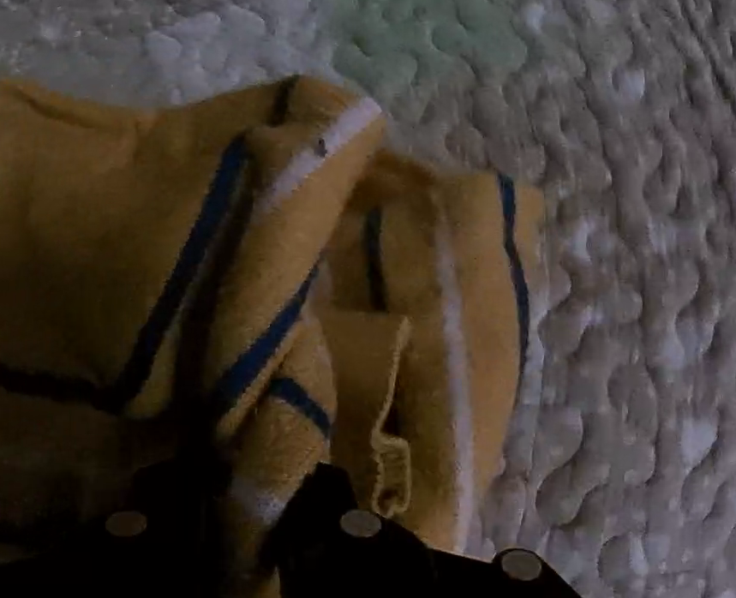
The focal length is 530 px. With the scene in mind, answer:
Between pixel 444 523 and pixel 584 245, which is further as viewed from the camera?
pixel 584 245

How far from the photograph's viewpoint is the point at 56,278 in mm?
119

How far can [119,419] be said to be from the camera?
11.1cm

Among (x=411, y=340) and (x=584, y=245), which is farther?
(x=584, y=245)

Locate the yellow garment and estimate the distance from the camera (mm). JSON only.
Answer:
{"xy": [70, 242], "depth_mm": 122}

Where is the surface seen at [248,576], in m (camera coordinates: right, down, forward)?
(-0.019, 0.052, 0.087)

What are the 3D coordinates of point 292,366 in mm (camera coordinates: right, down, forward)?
(-15, 13, 103)

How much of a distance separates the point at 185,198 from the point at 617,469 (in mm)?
132

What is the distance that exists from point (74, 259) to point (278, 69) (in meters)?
0.137

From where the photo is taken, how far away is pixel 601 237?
0.510 feet

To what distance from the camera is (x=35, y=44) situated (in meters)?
0.226

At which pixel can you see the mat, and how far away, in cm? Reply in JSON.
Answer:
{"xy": [627, 206], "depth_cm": 15.7}

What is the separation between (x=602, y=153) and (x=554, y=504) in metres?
0.111

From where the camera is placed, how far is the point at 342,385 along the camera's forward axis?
12.3 cm

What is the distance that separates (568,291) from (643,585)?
0.088 metres

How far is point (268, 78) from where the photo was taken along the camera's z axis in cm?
21.6

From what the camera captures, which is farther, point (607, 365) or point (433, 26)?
point (433, 26)

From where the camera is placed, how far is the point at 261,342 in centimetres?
10.0

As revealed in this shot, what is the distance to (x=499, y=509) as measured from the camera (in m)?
0.136
